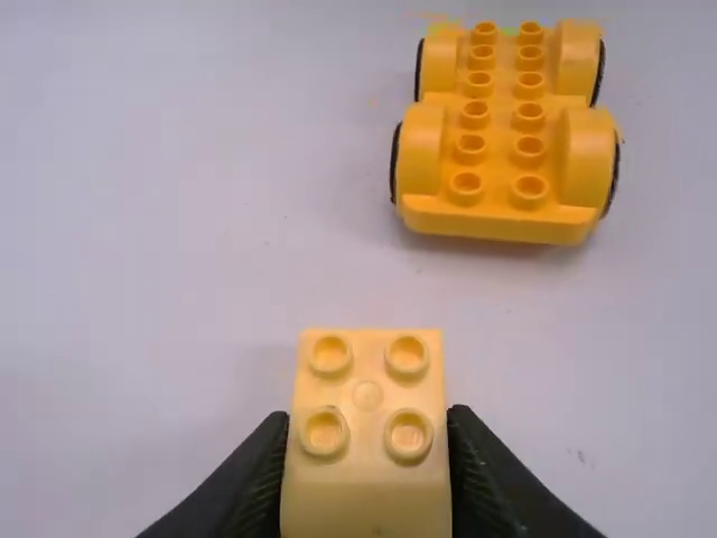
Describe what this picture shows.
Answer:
A black gripper holds a pale yellow studded toy brick above a plain light surface, with an orange-yellow toy car base with black wheels sitting further back.
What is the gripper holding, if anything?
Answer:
A yellow toy brick
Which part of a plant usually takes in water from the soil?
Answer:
The roots
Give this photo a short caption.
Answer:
Toy brick and wheeled base
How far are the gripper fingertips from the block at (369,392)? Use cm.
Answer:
Around 1.0 cm to the block at (369,392).
